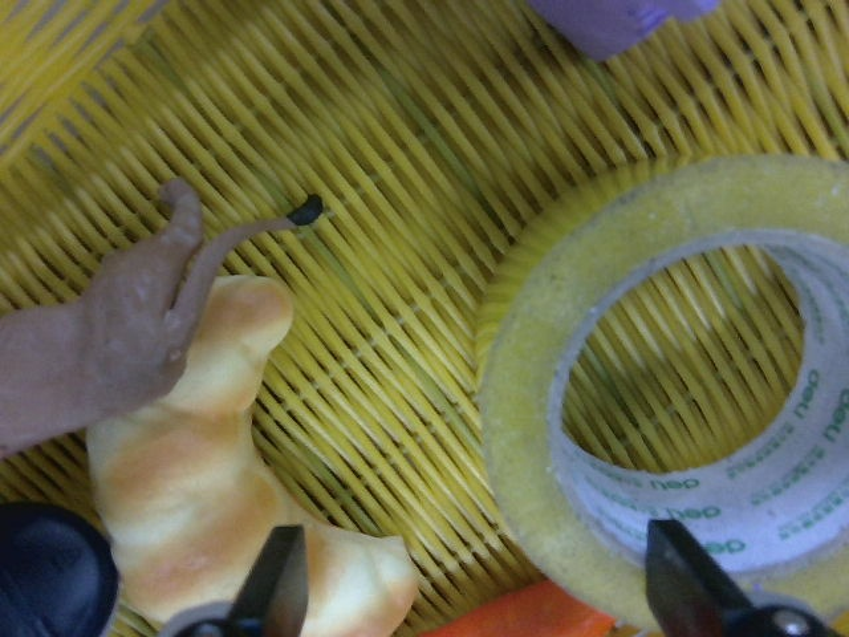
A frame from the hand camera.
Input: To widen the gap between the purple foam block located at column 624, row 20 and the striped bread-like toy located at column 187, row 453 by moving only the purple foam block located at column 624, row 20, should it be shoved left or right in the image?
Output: Right.
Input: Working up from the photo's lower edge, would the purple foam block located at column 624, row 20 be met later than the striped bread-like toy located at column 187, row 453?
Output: Yes.
